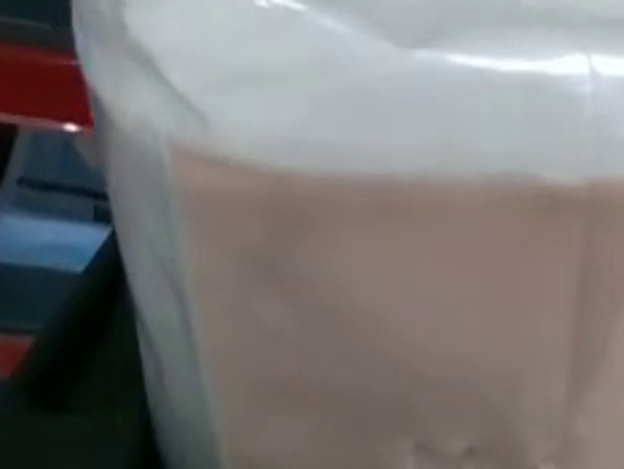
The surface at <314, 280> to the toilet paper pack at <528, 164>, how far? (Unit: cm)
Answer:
1.8 cm.
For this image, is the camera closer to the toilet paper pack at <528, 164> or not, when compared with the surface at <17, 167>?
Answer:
Yes.
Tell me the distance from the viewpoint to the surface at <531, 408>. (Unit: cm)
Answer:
7.1 cm.
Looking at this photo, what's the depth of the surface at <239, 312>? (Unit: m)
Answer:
0.071 m.
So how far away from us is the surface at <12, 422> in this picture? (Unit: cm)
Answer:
8.4 cm.
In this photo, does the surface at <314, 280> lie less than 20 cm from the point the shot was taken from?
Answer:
Yes.
